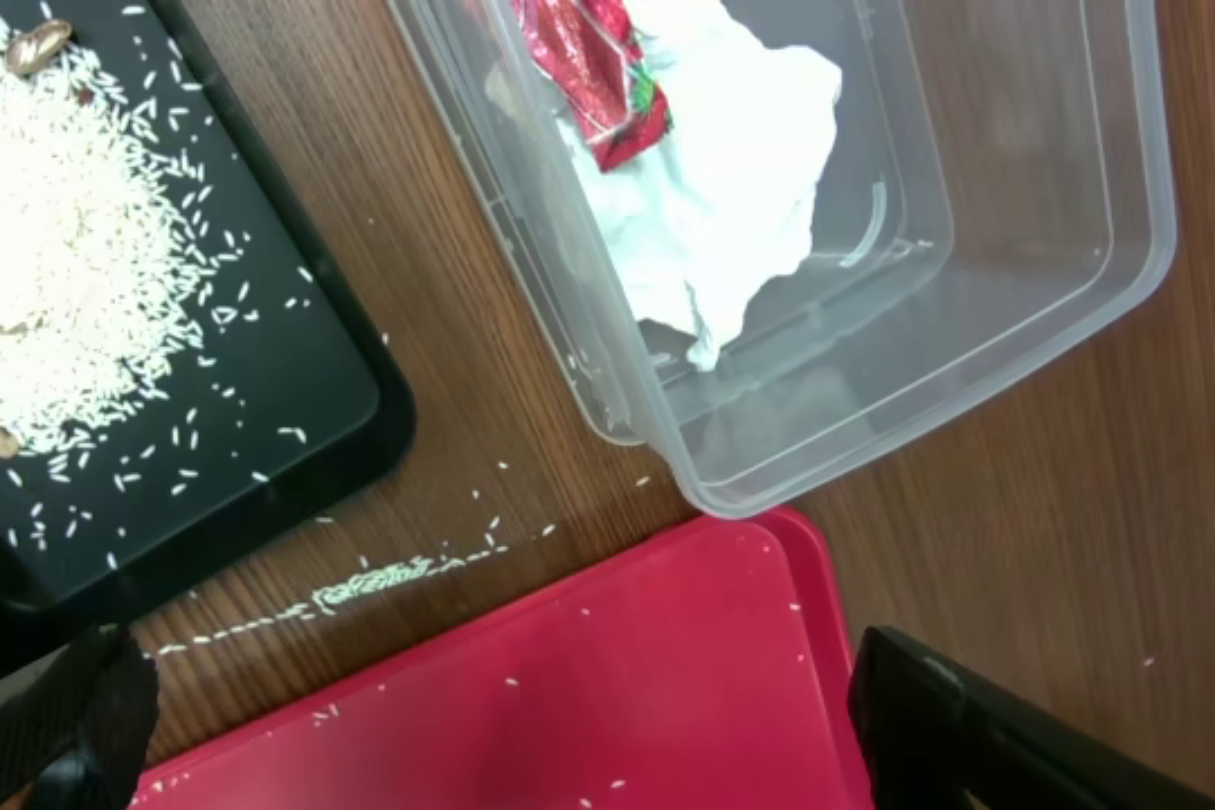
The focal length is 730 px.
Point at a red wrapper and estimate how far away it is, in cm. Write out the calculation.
Location: (579, 32)
Edge pixels: (559, 85), (638, 46)
Size in the image = sqrt((638 - 559)^2 + (85 - 46)^2) = 88 px
Actual size: about 2.9 cm
Distance from the camera = focal length * actual size / size in the image = 730 * 2.9 / 88 = 24.1 cm
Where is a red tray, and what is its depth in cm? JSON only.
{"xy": [640, 689], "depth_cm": 35.3}
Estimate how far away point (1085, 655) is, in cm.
42.6
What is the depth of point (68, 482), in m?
0.27
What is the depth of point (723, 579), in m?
0.35
